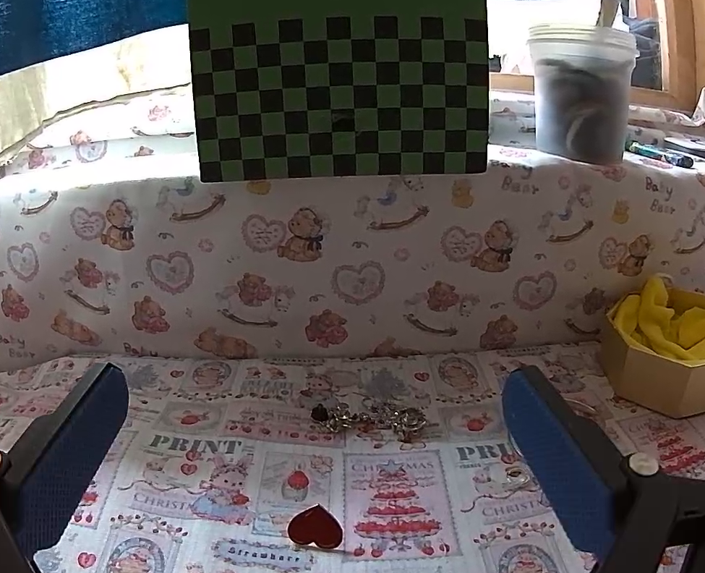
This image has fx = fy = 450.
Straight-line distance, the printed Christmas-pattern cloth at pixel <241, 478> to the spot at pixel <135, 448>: 0.069 m.
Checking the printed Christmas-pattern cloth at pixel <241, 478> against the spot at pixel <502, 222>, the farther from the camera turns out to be the spot at pixel <502, 222>.
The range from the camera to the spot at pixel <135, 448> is 0.225 m.
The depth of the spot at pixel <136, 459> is 0.216 m.
